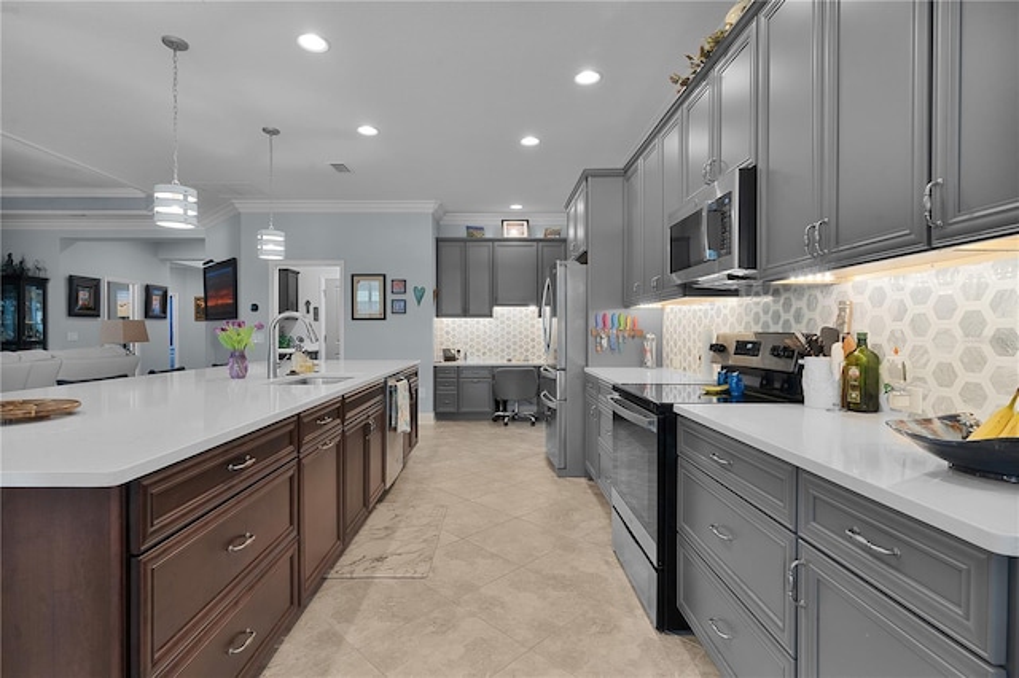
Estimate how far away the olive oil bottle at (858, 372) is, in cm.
172.7
